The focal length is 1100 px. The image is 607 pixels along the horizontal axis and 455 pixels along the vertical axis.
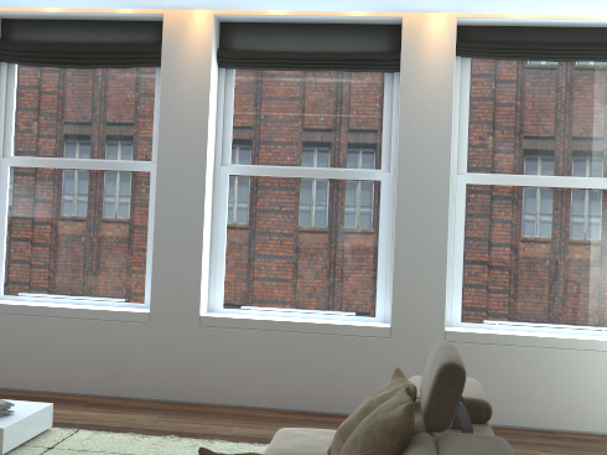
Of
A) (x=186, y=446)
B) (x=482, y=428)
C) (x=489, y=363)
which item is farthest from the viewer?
(x=489, y=363)

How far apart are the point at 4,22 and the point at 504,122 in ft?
13.5

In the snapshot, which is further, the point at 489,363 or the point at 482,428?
the point at 489,363

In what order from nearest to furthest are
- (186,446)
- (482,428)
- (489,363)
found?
1. (482,428)
2. (186,446)
3. (489,363)

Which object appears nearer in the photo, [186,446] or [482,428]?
[482,428]

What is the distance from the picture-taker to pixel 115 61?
8.72 metres

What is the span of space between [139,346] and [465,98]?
10.4 feet

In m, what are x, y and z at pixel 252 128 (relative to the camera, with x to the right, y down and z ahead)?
(-0.41, -0.79, 8.77)

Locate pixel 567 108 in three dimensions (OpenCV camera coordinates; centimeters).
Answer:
(201, -91, 855)

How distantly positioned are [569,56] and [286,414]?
11.2 feet

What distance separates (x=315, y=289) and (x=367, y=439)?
474 centimetres

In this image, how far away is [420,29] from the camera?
8.27 m

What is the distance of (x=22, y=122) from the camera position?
893 centimetres

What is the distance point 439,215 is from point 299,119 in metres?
1.37

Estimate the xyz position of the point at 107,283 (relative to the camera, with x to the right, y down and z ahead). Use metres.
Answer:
(-1.59, 0.45, 8.83)

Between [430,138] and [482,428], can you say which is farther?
[430,138]

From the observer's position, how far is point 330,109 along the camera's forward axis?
8.71 m

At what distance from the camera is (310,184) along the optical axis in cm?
869

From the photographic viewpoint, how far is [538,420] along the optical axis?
323 inches

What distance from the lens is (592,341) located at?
26.8 ft

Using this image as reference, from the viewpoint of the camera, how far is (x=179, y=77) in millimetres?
8444

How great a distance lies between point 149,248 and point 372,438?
5114 millimetres

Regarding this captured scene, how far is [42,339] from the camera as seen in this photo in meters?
8.53
